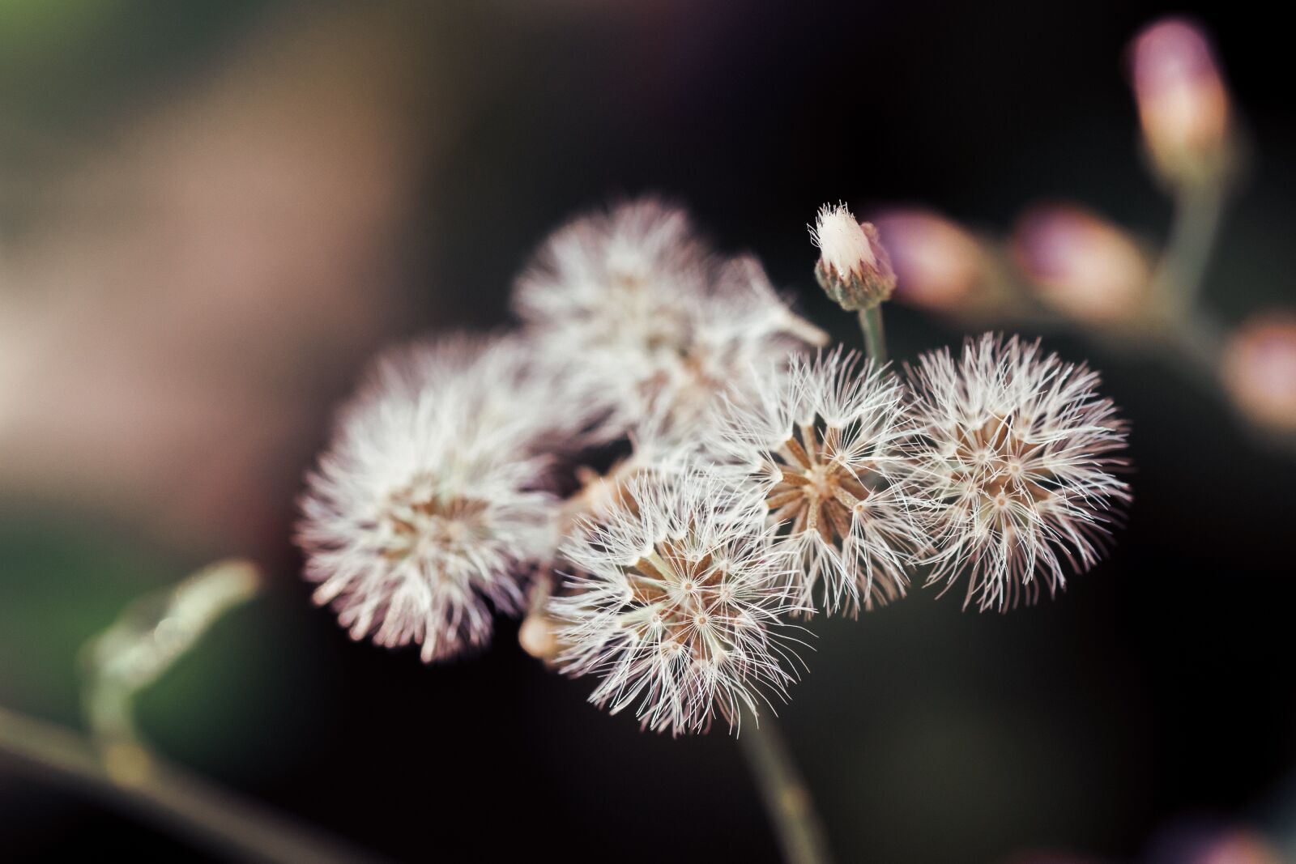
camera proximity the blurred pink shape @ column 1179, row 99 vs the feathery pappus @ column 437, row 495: The feathery pappus
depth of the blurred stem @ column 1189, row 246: 9.0 cm
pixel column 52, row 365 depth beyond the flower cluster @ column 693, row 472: 4.5 cm
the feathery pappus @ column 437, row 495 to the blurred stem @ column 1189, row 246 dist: 5.3 cm
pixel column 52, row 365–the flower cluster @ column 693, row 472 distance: 6.4 cm
